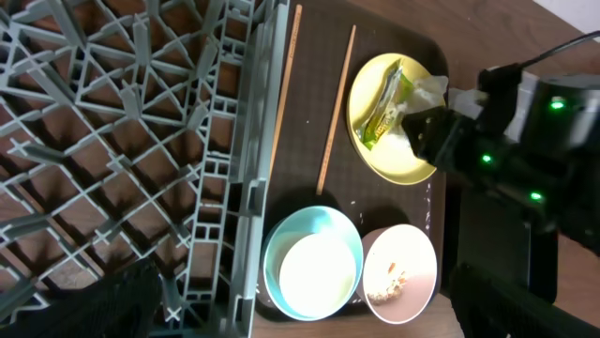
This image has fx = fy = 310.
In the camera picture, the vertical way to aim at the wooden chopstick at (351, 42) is up.
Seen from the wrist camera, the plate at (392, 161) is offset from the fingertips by 128mm right.
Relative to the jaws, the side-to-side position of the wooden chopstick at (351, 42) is 66mm right.
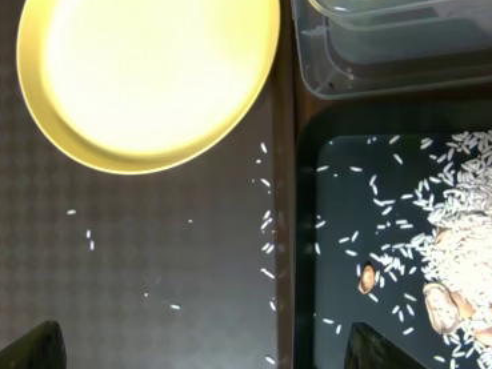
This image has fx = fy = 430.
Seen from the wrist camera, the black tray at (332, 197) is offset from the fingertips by 79mm right.
